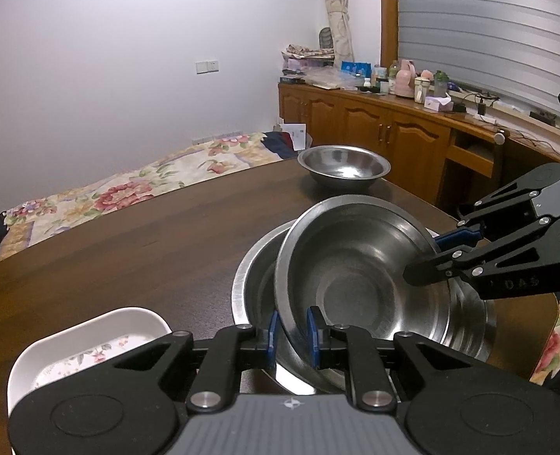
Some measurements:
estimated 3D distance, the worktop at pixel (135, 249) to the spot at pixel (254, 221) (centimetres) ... 14.5
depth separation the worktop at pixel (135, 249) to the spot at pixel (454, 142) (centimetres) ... 80.4
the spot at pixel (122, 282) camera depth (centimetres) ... 26.0
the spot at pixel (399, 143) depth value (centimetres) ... 137.3
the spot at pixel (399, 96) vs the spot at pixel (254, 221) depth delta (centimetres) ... 120.9
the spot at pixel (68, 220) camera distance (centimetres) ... 92.2
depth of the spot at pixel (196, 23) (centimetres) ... 166.4
